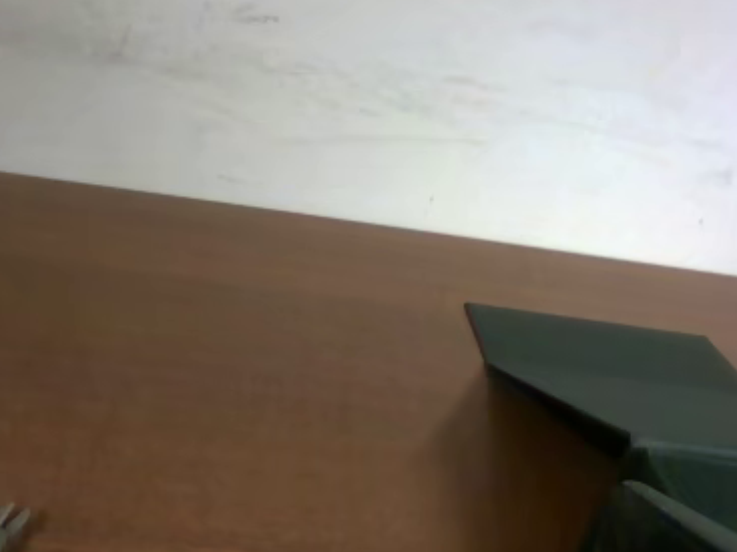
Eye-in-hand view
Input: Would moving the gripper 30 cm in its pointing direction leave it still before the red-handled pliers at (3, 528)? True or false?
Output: false
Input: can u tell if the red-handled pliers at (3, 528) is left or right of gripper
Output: left
